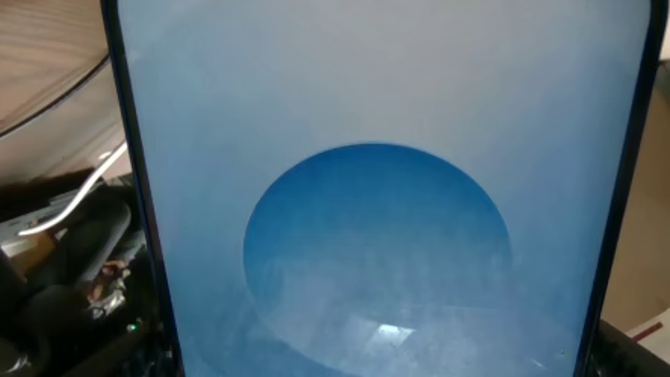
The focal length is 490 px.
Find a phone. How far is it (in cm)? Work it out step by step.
Pixel: (384, 87)
Edge pixels: (139, 188), (628, 188)
Span in the image = 628 - 139 = 489 px
Actual span ≈ 7.8 cm
Depth = focal length · actual span / span in the image = 490 · 7.8 / 489 = 7.8 cm
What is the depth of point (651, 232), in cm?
90.3
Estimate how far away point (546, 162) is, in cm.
7.6
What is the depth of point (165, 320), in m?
0.088
